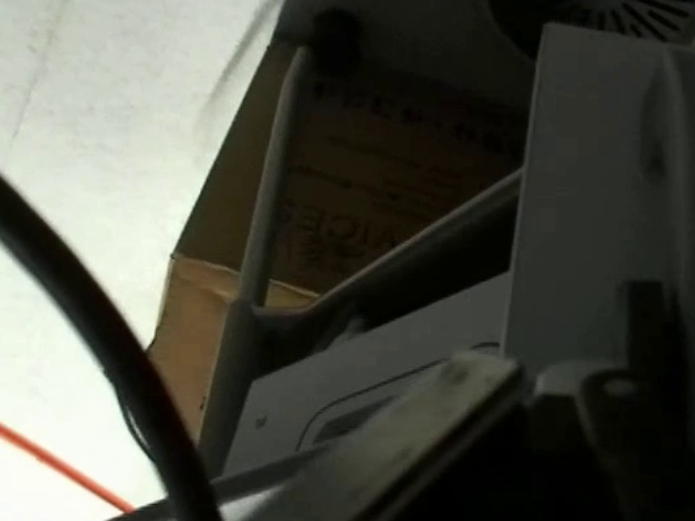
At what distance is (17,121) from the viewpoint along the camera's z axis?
1.26 metres

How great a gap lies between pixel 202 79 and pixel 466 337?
766mm

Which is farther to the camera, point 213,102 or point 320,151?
point 213,102

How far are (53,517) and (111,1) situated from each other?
47.10 inches

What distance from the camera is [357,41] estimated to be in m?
1.06

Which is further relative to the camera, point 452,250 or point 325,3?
point 325,3

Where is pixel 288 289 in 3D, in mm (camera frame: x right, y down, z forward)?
(-49, 26, 869)

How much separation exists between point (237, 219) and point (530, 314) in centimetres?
74.3

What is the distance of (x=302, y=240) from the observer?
0.91 metres

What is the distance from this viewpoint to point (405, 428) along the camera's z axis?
0.11m

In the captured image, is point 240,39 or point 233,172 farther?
point 240,39

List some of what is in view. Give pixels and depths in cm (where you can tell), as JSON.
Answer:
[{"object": "cardboard box", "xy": [392, 172], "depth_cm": 99.5}, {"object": "loose cable", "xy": [0, 211]}]

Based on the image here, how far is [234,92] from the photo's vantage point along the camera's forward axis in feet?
3.83

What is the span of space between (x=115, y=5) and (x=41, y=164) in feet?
0.98

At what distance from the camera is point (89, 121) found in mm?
1245

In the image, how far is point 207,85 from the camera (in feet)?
3.82

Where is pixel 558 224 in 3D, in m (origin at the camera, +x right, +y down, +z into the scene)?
(0.039, -0.007, 0.177)

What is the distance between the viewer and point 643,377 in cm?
13.0
